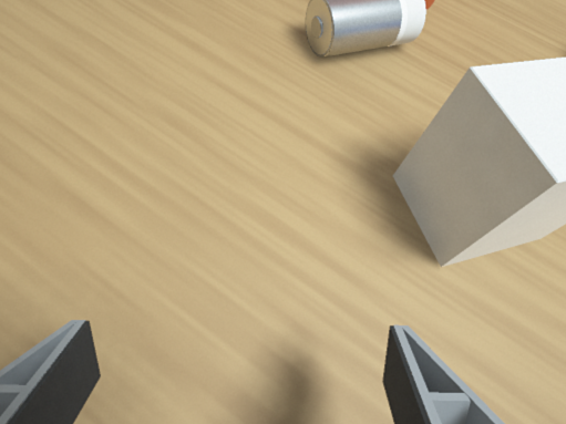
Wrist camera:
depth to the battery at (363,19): 165 millimetres
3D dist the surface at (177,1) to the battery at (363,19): 90 millimetres
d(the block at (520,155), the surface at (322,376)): 79 millimetres
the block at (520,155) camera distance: 97 millimetres
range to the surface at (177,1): 184 millimetres
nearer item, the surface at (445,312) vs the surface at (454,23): the surface at (445,312)
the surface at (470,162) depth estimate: 113 millimetres
